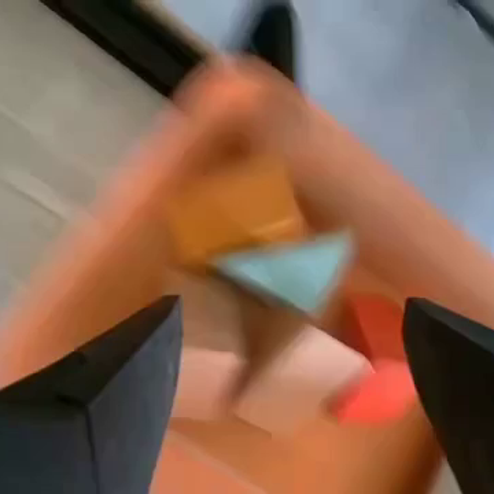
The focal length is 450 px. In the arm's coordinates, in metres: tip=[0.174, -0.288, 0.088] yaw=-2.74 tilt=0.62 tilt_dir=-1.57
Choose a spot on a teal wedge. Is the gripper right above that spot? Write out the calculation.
Teal wedge: at (290, 272)
Where the gripper would land: (219, 329)
Offset right in the image ≈ 0.024 m
Offset up in the image ≈ 0.021 m
Image right, in the arm's axes = (cos(yaw), sin(yaw)) = (cos(-2.74), sin(-2.74)) = (-0.920, -0.391)
Image up, in the arm's axes = (-sin(yaw), cos(yaw)) = (0.391, -0.920)
Move = offset right × image right + offset up × image up = 0.024 × (-0.920, -0.391) + 0.021 × (0.391, -0.920) = (-0.014, -0.029) m
Target = tip + move = (0.174, -0.288) + (-0.014, -0.029) = (0.160, -0.317) m
Distance to move = √((-0.014)² + (-0.029)²) = 0.032 m
Lined up (within 0.02 m)? 0.032 ≥ 0.02, so no
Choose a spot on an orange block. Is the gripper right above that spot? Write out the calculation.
Orange block: at (228, 213)
Where the gripper would land: (219, 329)
Offset right in the image ≈ -0.003 m
Offset up in the image ≈ 0.042 m
Image right, in the arm's axes = (cos(yaw), sin(yaw)) = (cos(-2.74), sin(-2.74)) = (-0.920, -0.391)
Image up, in the arm's axes = (-sin(yaw), cos(yaw)) = (0.391, -0.920)
Move = offset right × image right + offset up × image up = -0.003 × (-0.920, -0.391) + 0.042 × (0.391, -0.920) = (0.019, -0.037) m
Target = tip + move = (0.174, -0.288) + (0.019, -0.037) = (0.193, -0.325) m
Distance to move = √(0.019² + (-0.037)²) = 0.042 m
Lined up (within 0.02 m)? 0.042 ≥ 0.02, so no
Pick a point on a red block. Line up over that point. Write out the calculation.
Red block: at (373, 330)
Where the gripper would land: (219, 329)
Offset right in the image ≈ 0.065 m
Offset up in the image ≈ 0.000 m
Image right, in the arm's axes = (cos(yaw), sin(yaw)) = (cos(-2.74), sin(-2.74)) = (-0.920, -0.391)
Image up, in the arm's axes = (-sin(yaw), cos(yaw)) = (0.391, -0.920)
Move = offset right × image right + offset up × image up = 0.065 × (-0.920, -0.391) + 0.000 × (0.391, -0.920) = (-0.060, -0.025) m
Target = tip + move = (0.174, -0.288) + (-0.060, -0.025) = (0.114, -0.313) m
Distance to move = √((-0.060)² + (-0.025)²) = 0.065 m
Lined up before the move (within 0.02 m)? 0.065 ≥ 0.02, so no
